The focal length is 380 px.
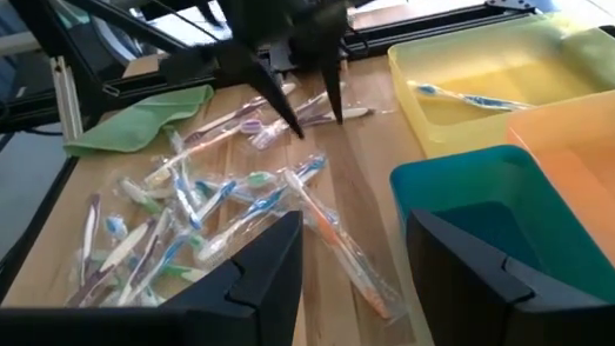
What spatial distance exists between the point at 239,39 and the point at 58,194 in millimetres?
388

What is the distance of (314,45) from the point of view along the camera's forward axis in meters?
0.28

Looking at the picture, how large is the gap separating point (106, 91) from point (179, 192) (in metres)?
0.31

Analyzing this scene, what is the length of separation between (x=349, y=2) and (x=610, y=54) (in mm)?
371

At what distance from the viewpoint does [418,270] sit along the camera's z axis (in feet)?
0.31

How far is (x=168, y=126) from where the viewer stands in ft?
1.87

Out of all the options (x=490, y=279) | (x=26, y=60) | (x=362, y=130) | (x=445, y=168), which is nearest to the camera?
(x=490, y=279)

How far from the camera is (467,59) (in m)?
0.52

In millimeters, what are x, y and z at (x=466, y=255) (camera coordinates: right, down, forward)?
(31, 16, 74)

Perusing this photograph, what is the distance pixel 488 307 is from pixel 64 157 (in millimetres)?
641

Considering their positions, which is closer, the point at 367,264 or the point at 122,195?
the point at 367,264

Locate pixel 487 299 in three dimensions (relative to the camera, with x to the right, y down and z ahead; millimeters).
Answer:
(30, 21, 63)

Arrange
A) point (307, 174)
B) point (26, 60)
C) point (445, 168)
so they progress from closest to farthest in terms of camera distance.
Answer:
1. point (445, 168)
2. point (307, 174)
3. point (26, 60)

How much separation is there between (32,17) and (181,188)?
347mm

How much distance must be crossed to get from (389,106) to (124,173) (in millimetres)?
368

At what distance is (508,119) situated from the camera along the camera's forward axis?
36.9cm

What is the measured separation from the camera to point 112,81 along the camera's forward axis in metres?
0.69

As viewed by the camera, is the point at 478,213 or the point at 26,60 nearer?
the point at 478,213

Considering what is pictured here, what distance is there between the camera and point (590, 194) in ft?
1.18

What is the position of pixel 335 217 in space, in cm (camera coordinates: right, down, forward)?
(3.0, 4.5, 39.8)

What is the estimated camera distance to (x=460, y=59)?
0.52m

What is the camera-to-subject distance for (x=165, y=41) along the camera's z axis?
0.58 meters

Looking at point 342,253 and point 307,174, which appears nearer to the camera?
point 342,253
